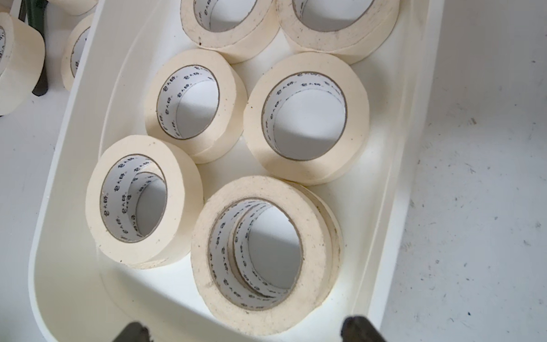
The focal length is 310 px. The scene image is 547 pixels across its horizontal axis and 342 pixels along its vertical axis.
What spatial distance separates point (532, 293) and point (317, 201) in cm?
17.2

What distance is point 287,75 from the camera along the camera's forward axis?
30.2 centimetres

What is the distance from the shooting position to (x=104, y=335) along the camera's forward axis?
0.995 ft

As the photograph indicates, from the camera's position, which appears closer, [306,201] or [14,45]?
[306,201]

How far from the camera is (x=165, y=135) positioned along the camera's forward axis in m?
0.330

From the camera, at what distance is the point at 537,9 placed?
0.293 m

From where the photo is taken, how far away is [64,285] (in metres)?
0.312

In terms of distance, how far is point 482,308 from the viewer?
0.271 meters

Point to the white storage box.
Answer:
[423,36]

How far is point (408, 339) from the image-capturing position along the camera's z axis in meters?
0.280

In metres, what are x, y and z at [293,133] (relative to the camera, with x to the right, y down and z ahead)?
(0.019, -0.037, 0.329)

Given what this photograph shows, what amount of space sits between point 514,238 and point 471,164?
62 millimetres

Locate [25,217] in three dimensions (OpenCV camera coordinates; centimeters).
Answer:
(-36.2, 6.4, 41.2)

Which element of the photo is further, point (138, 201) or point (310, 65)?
point (138, 201)

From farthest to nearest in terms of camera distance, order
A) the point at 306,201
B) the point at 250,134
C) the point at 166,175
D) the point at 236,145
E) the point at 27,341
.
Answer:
1. the point at 27,341
2. the point at 236,145
3. the point at 250,134
4. the point at 166,175
5. the point at 306,201

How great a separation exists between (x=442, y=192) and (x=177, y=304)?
28.2 cm

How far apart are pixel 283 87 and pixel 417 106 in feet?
0.436

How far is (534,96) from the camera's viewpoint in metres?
0.284
